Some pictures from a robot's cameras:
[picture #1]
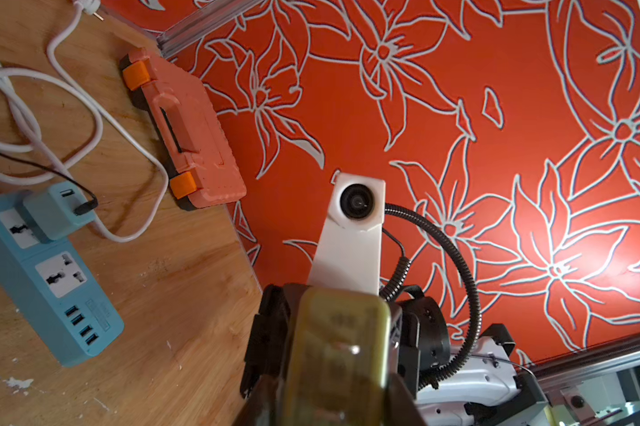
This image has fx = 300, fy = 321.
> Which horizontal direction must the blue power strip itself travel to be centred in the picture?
right
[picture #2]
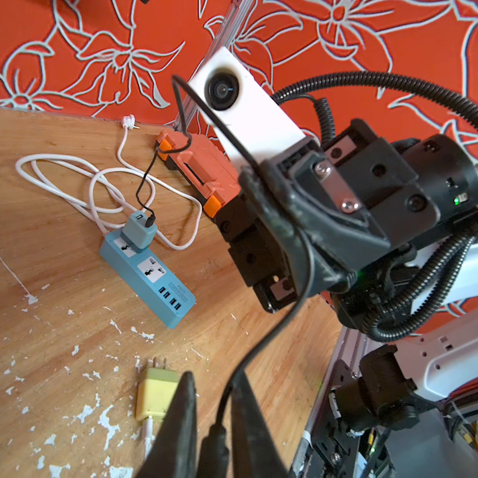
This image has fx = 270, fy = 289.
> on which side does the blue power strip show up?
left
